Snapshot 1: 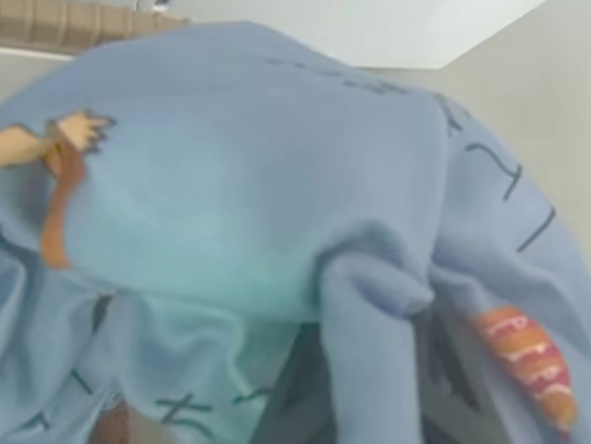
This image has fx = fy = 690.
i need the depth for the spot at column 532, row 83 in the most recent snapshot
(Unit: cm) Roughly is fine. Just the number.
43
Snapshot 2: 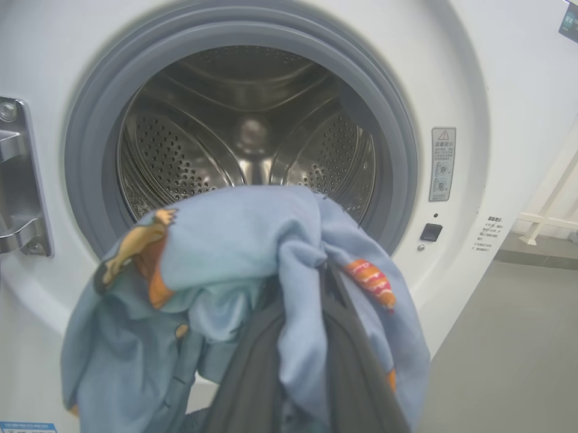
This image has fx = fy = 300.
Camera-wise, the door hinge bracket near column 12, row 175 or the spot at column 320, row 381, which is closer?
spot at column 320, row 381
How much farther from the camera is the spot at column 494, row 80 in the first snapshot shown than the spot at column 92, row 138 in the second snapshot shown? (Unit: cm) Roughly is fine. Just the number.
17
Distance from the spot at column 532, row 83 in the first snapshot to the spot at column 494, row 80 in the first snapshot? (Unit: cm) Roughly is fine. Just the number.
3
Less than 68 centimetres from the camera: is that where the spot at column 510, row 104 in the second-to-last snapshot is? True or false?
true
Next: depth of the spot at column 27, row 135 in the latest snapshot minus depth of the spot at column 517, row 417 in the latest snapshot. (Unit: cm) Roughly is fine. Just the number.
-39
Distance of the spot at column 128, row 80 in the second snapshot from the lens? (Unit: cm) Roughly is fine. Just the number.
24
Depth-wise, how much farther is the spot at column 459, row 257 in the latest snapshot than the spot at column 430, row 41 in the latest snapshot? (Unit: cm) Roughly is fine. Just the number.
9
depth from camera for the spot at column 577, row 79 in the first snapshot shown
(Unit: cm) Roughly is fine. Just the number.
45
